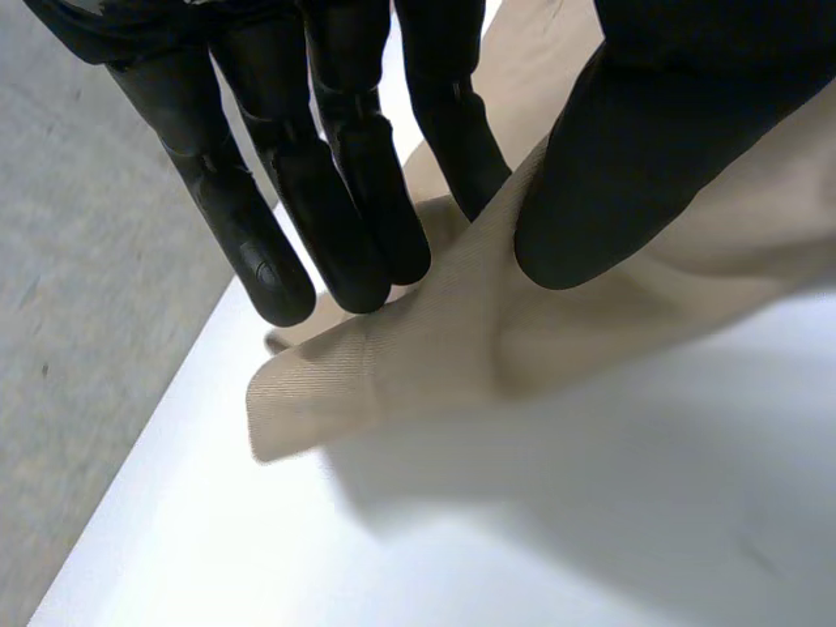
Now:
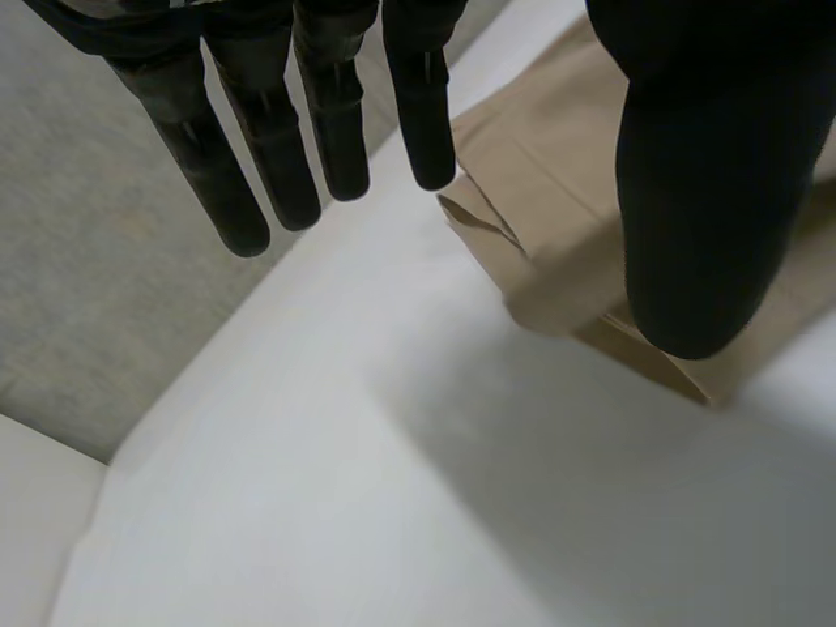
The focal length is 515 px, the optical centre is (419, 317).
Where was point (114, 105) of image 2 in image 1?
out of view
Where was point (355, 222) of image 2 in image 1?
[228, 377]
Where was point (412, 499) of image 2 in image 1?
out of view
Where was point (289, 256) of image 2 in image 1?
[149, 431]
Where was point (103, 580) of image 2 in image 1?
out of view
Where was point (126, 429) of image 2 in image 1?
out of view
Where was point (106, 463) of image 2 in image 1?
out of view
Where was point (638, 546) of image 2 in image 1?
out of view
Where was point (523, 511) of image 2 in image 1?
out of view
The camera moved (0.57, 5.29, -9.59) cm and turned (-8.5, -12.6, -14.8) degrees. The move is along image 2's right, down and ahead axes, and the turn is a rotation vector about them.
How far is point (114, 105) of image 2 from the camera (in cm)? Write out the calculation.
In image 1: out of view, so can't triangulate
Estimated depth ≈ 54.1 cm
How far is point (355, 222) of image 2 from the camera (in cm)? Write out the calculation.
In image 1: (228, 377)
Lens distortion: small
Without the rotation = (228, 377) rotated by (8.5, 12.6, 14.8) degrees = (349, 266)
Disparity in y = 266 − 222 = 44 px
Pixels from centre = 266 − 317 = -51 px
Depth = (focal length × move down − pixels from centre × move ahead) / disparity = (515 × 5.29 − (-51) × (-9.59)) / 44 = (2724.35 − 489.09) / 44 = 2235.26 / 44 = 50.8 cm
